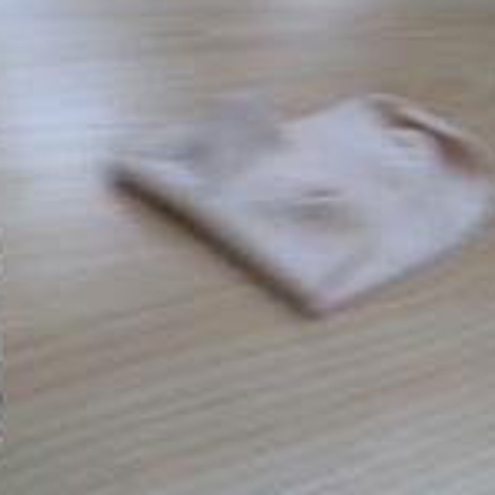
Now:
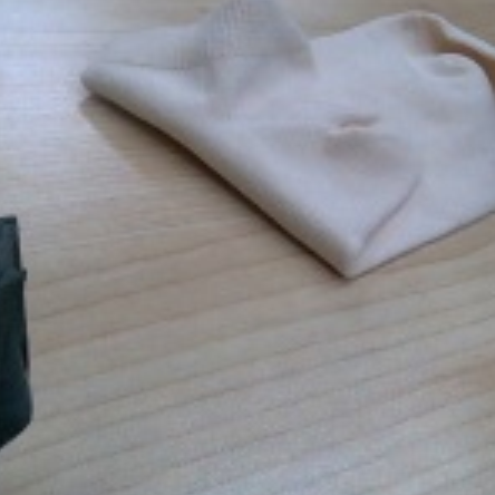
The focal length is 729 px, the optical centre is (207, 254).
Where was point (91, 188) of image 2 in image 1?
[114, 254]
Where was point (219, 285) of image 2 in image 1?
[212, 325]
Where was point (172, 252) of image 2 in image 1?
[176, 301]
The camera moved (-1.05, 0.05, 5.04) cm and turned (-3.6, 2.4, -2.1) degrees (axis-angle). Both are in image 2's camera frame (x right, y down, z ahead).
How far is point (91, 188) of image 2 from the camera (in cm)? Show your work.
Same point in image 1: (114, 254)
Lens distortion: small
With the camera's turn undone = (114, 254) rotated by (3.6, -2.4, 2.1) degrees = (83, 204)
Parallax in y = 204 - 188 = 16 px
Pixels from centre = 204 - 254 = -50 px
Depth = (focal length * move down - pixels from centre * move ahead) / parallax = (729 * 0.05 - (-50) * 5.04) / 16 = (36.45 - (-252)) / 16 = 288.45 / 16 = 18.0 cm
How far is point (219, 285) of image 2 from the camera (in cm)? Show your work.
Same point in image 1: (212, 325)
Lens distortion: small
With the camera's turn undone = (212, 325) rotated by (3.6, -2.4, 2.1) degrees = (180, 279)
Parallax in x = 180 - 219 = -39 px
Pixels from centre = 180 - 207 = -27 px
Depth = (focal length * move right - pixels from centre * move ahead) / parallax = (729 * (-1.05) - (-27) * 5.04) / (-39) = (-765.45 - (-136.08)) / (-39) = -629.37 / (-39) = 16.1 cm
